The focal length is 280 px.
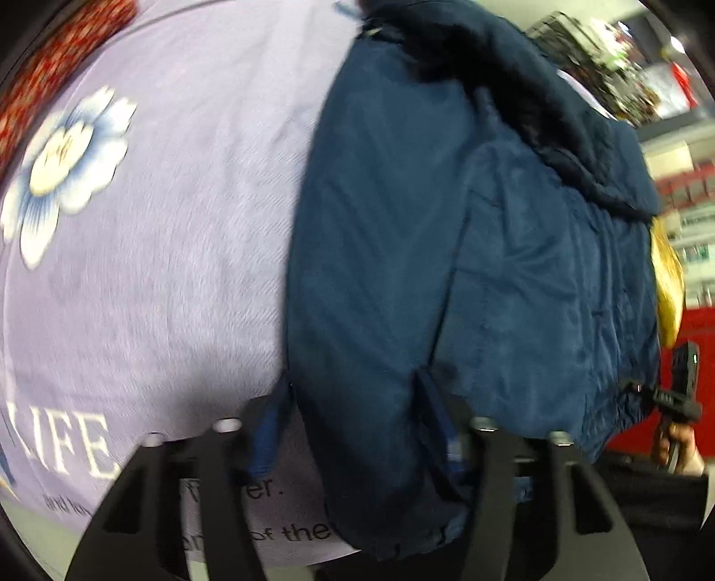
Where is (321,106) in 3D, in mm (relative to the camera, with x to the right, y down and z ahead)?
(-27, -145, 167)

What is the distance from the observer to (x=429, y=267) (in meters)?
0.150

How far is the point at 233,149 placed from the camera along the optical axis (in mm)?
145

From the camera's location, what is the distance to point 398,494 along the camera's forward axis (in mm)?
105

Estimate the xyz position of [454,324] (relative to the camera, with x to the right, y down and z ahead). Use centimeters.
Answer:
(5.5, 1.3, 15.0)

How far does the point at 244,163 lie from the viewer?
0.482 feet

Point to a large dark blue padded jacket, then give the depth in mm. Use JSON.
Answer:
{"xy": [447, 268], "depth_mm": 155}

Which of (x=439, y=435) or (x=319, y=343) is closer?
(x=439, y=435)

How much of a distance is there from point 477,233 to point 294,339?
13.1 centimetres

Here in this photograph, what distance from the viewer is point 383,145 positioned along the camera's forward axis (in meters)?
0.154

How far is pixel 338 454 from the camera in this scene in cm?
11.3

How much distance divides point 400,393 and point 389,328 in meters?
0.033

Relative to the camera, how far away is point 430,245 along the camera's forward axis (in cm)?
15.2

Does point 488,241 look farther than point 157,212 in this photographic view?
Yes

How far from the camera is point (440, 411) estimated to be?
86 mm

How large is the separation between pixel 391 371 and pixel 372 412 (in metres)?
0.020

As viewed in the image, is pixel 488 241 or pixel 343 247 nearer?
pixel 343 247

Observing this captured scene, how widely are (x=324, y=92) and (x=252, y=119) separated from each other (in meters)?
0.064
